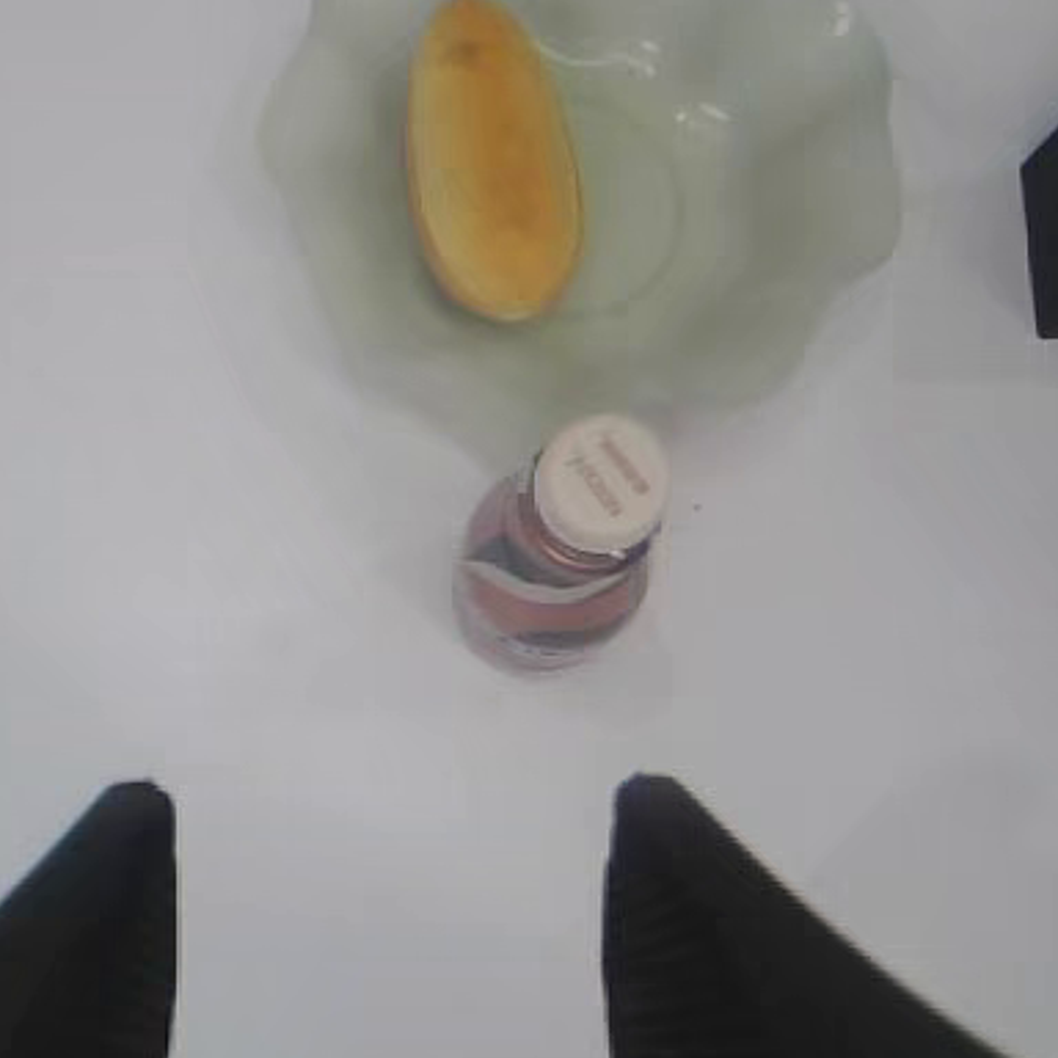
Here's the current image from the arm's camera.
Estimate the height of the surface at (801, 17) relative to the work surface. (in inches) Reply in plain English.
It's 1.7 inches up.
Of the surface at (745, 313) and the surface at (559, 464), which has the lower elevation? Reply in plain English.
It's the surface at (745, 313).
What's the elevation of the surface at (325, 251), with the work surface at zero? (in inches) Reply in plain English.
It's 1.8 inches up.
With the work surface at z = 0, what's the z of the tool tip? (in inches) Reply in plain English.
The drop is 13.8 inches.
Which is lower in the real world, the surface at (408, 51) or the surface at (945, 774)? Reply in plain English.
It's the surface at (945, 774).
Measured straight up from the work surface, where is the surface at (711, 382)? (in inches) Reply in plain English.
It's 1.4 inches up.
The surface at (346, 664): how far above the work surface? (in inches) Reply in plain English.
It's 0.0 inches up.
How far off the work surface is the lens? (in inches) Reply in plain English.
The camera is at 18.8 inches.
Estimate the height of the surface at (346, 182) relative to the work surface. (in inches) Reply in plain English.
It's 1.5 inches up.
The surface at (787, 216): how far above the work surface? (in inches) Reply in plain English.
Its height is 1.0 inches.
